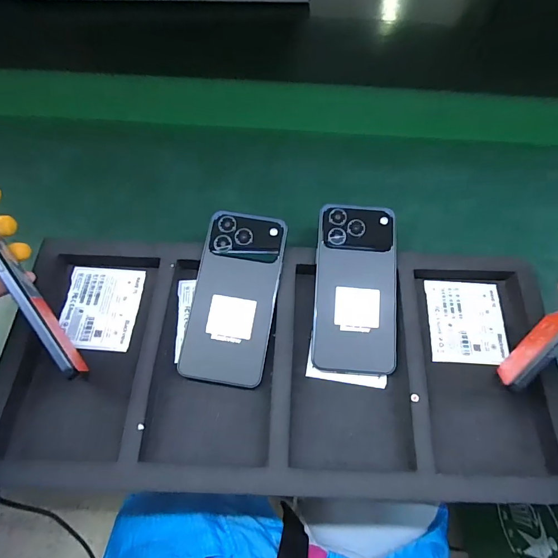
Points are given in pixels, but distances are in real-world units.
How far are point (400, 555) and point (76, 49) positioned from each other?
0.951 metres

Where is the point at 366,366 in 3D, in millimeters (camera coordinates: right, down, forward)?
(80, 81, 338)

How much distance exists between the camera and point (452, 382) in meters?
0.337

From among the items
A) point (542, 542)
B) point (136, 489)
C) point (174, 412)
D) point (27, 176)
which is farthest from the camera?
point (542, 542)

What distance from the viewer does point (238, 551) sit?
36.8cm

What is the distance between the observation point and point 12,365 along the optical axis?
318mm

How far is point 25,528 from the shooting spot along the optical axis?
0.853m

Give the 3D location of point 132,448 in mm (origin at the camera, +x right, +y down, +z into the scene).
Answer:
(-116, 135, 291)

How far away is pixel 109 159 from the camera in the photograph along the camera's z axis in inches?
18.25

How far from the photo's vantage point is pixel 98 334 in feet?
1.159

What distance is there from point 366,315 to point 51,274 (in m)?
0.301

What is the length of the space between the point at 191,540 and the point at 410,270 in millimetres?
359

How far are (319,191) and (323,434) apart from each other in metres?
0.283

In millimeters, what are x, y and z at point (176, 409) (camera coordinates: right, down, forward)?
(-87, 111, 314)

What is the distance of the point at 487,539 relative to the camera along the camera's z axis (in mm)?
811

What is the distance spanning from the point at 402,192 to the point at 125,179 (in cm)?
33.2

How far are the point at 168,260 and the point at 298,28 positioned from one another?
0.626 metres

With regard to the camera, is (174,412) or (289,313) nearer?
(174,412)

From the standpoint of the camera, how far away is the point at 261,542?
0.378 m

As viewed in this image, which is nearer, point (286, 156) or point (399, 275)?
point (399, 275)

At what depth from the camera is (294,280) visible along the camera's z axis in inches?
14.14

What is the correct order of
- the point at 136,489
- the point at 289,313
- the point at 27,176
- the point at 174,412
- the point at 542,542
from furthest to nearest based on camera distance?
1. the point at 542,542
2. the point at 27,176
3. the point at 289,313
4. the point at 174,412
5. the point at 136,489

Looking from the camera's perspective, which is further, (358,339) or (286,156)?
(286,156)
